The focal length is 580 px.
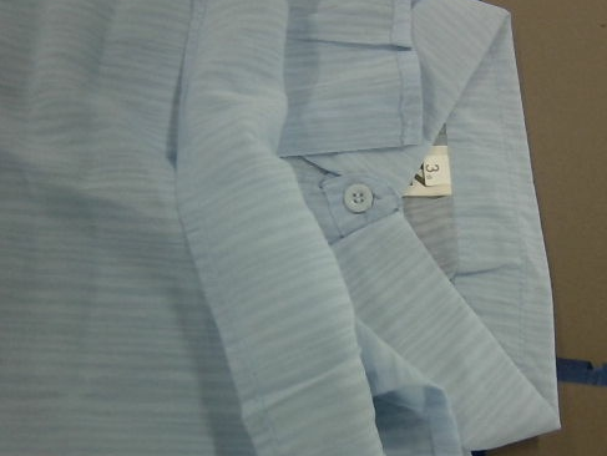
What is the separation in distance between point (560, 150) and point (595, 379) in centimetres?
10.8

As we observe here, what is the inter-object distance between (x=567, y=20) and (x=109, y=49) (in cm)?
23.0

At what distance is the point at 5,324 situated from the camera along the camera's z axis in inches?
8.34

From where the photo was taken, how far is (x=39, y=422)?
0.662ft

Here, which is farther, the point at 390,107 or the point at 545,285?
the point at 390,107

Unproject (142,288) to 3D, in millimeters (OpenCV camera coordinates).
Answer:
(-60, 23, 218)

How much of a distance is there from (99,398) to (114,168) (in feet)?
0.293

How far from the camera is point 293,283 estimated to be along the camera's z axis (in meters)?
0.211

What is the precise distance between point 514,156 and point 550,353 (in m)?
0.092

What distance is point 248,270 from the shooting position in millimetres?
215

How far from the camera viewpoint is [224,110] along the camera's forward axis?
0.248 meters

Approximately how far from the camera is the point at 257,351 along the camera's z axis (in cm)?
20.7

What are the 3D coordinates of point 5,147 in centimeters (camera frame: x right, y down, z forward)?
(-11.8, -3.2, 23.8)

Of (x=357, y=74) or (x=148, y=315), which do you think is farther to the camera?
(x=357, y=74)

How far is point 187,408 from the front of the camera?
206 millimetres

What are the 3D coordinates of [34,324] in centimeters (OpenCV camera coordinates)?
(-9.7, 3.5, 21.2)

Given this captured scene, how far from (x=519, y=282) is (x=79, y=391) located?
17.8 cm

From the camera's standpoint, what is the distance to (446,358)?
0.221 m

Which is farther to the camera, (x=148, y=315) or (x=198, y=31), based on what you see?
(x=198, y=31)

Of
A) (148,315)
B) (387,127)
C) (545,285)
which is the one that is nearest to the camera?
(148,315)

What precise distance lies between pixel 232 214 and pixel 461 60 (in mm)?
143

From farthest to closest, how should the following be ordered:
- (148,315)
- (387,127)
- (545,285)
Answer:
(387,127) > (545,285) > (148,315)

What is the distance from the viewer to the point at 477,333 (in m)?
0.228
